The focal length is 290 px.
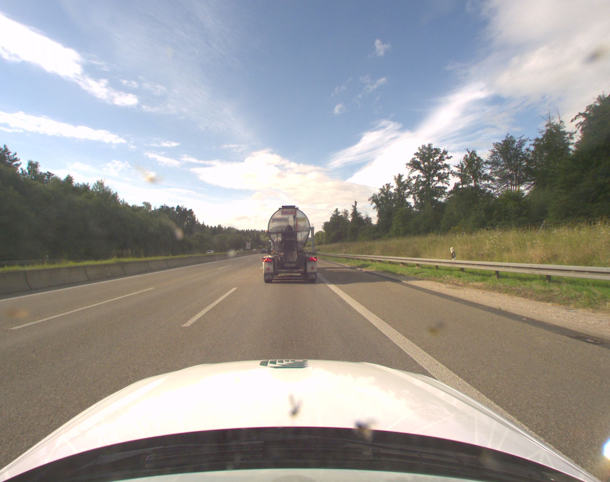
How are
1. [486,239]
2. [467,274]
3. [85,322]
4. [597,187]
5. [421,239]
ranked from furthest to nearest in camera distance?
[597,187]
[421,239]
[486,239]
[467,274]
[85,322]

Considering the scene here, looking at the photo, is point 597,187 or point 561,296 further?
point 597,187

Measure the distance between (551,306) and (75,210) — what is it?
5535 centimetres

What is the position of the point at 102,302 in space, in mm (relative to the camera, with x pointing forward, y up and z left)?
(8300, -1815, 6139)

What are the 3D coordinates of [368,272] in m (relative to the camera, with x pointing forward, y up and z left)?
(18.94, -1.99, -3.87)

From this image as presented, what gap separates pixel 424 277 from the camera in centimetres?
1440

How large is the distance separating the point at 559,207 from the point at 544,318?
4121cm

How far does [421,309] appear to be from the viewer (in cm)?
738

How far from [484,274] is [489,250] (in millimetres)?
3589

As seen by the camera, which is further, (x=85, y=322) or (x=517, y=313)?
(x=517, y=313)

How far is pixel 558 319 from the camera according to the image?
251 inches

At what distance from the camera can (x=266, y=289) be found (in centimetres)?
1133

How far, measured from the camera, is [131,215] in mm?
60628

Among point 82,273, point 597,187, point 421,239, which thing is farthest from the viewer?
point 597,187

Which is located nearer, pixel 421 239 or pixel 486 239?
pixel 486 239

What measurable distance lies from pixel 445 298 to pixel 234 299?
251 inches

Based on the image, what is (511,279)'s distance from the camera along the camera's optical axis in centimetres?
1083

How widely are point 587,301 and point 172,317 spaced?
965 centimetres

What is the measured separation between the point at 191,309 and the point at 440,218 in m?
77.3

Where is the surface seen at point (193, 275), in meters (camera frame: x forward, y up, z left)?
(17.19, -2.08, 6.86)

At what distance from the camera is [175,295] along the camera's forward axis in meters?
9.64

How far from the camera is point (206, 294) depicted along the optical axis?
9971 mm

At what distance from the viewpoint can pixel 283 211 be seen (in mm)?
13833
